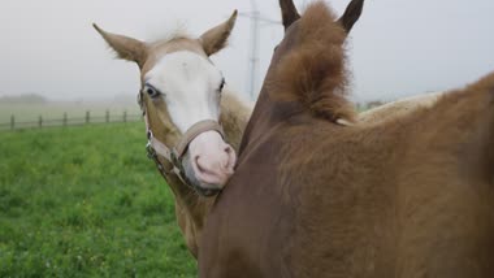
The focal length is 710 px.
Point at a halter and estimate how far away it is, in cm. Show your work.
Location: (178, 148)
Endpoints: (138, 103), (215, 191)
Size in pixels = √((215 - 138)² + (191 - 103)²) = 117 px
Real size ≈ 28.0 cm
Depth = focal length · real size / size in pixels = 710 · 28.0 / 117 = 169.9 cm
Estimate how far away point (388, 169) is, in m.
1.056
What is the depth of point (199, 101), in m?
1.710
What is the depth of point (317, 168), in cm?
114.2
